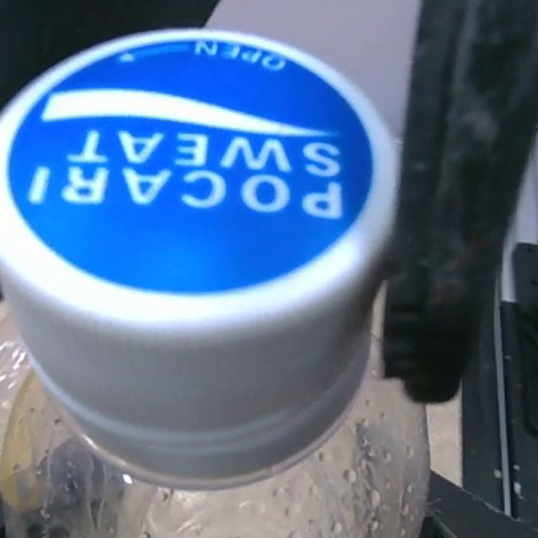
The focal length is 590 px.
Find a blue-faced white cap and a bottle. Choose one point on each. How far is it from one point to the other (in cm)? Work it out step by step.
Blue-faced white cap: pixel (186, 190), depth ~ 4.7 cm
Bottle: pixel (216, 468), depth ~ 6.2 cm
Gap in the image plane ~ 2.5 cm
Depth gap = 6.2 - 4.7 = 1.5 cm
Total distance = sqrt(gap in the image plane**2 + depth gap**2) = sqrt(2.5**2 + 1.5**2) = 2.9 cm
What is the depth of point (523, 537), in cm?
7.8
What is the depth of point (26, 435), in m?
0.082
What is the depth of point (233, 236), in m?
0.045
